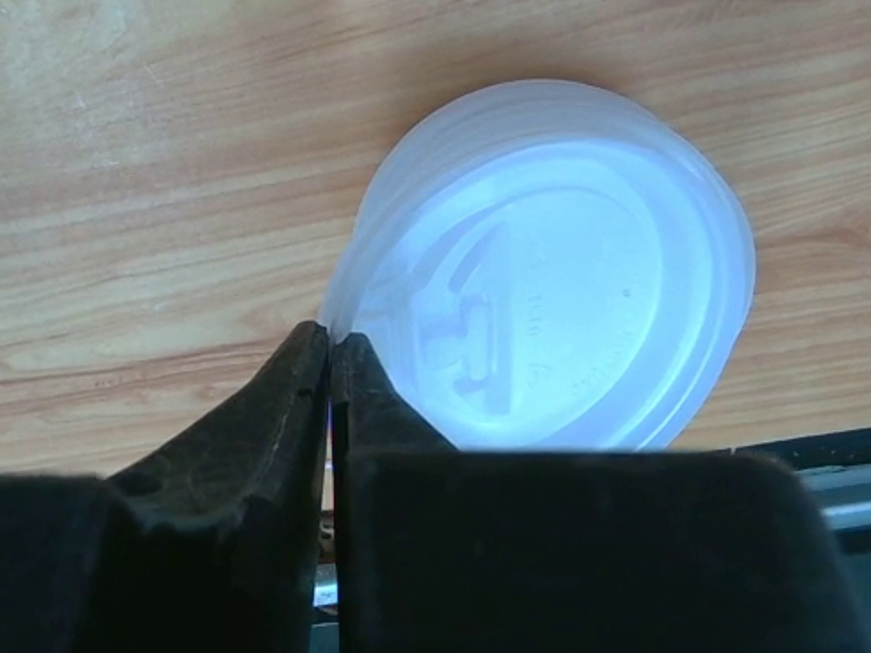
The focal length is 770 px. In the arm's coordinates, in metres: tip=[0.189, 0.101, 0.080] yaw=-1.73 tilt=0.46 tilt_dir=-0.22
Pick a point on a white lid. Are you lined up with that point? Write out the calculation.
White lid: at (543, 279)
Going straight down, the gripper lands at: (334, 212)
Gap right in the picture ≈ 0.048 m
Gap up in the picture ≈ 0.001 m
Picture right, in the arm's axes = (cos(yaw), sin(yaw)) = (cos(-1.73), sin(-1.73)) = (-0.159, -0.987)
Picture up, in the arm's axes = (-sin(yaw), cos(yaw)) = (0.987, -0.159)
Move = gap right × picture right + gap up × picture up = 0.048 × (-0.159, -0.987) + 0.001 × (0.987, -0.159) = (-0.007, -0.048) m
Target = tip + move = (0.189, 0.101) + (-0.007, -0.048) = (0.182, 0.053) m
Distance to move = √((-0.007)² + (-0.048)²) = 0.049 m
Lined up (within 0.02 m)? 0.049 ≥ 0.02, so no
